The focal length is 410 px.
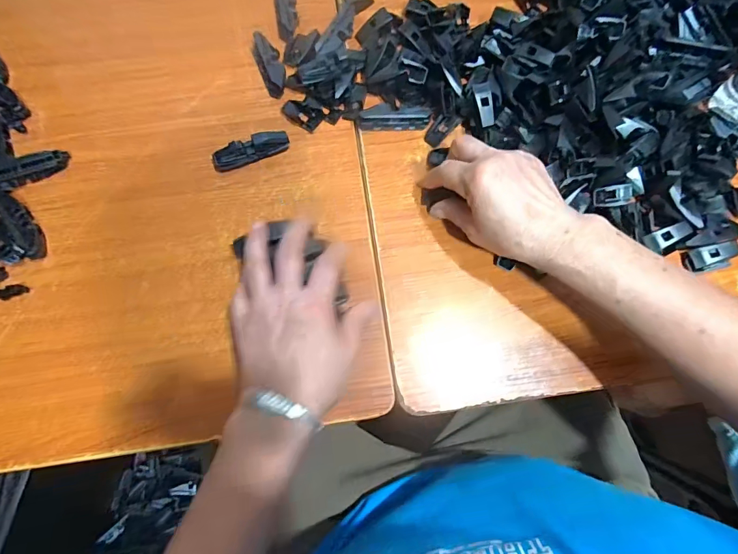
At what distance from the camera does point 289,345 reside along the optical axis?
293mm

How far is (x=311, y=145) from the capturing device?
410mm

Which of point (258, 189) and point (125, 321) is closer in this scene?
point (125, 321)

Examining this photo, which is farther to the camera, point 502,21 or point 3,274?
point 502,21

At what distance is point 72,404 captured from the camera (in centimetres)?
34.2

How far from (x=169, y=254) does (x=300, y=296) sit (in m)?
0.153

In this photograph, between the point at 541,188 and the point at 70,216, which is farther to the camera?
the point at 70,216

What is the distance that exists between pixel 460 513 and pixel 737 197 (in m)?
0.402

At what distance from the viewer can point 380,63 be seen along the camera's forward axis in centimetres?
41.8

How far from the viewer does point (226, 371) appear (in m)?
0.353

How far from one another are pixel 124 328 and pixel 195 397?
87 mm

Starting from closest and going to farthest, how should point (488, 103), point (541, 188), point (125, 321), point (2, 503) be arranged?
point (541, 188) → point (125, 321) → point (488, 103) → point (2, 503)

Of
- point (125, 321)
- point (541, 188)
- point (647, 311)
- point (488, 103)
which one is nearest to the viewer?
point (647, 311)

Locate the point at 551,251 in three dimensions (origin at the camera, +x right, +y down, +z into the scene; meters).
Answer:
(0.134, -0.018, 0.301)

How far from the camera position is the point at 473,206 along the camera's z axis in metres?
0.323

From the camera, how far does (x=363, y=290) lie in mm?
371

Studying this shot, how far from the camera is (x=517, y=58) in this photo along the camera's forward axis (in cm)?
40.0

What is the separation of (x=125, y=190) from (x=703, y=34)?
24.12 inches

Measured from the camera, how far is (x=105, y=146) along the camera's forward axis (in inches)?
16.16

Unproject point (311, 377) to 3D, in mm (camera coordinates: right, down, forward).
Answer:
(-41, 71, 288)

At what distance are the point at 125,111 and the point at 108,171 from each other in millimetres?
69

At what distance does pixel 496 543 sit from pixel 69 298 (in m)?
0.392

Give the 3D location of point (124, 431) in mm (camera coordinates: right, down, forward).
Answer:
(-205, 130, 342)
